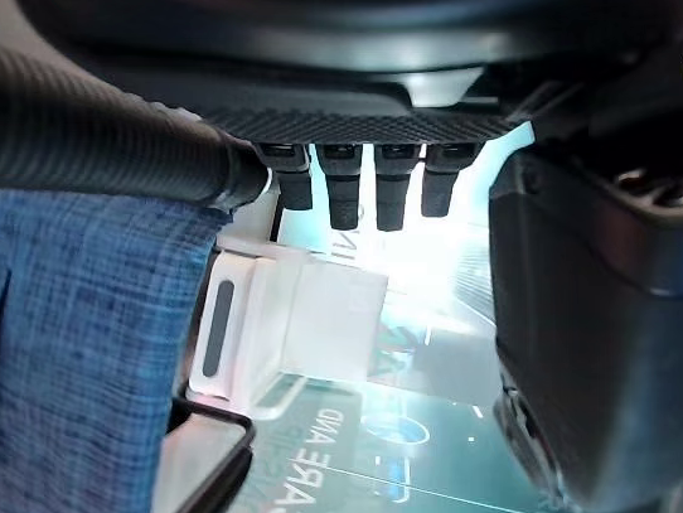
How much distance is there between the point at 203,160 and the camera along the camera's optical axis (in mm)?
133

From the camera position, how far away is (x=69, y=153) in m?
0.088

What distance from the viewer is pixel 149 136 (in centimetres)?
10.9

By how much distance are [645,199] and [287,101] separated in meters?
0.051

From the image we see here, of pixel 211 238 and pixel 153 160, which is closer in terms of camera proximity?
pixel 153 160

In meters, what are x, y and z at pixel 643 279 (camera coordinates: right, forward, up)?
(0.036, 0.043, -0.003)

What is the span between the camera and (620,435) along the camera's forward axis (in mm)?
54

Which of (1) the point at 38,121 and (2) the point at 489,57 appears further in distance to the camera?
(1) the point at 38,121

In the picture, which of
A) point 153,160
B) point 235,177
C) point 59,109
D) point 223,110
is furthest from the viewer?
point 235,177

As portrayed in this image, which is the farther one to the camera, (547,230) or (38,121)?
(38,121)

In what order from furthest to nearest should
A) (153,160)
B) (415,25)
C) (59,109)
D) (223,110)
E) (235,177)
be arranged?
(235,177) → (153,160) → (59,109) → (223,110) → (415,25)

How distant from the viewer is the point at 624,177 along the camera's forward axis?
0.164ft

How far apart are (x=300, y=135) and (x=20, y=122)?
0.174 feet

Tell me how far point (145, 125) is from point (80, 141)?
0.072ft

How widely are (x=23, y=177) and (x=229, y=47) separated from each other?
0.062 m

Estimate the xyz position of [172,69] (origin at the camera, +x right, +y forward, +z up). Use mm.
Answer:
(-22, 53, 25)

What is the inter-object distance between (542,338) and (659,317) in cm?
2.1

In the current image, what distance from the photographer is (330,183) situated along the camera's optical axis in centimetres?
14.1

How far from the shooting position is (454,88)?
5.5 cm

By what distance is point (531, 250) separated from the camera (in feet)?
0.201

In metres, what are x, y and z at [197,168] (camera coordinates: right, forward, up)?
(-0.047, 0.130, 0.029)

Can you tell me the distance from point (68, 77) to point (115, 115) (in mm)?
11

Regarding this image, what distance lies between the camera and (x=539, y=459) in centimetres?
7.5
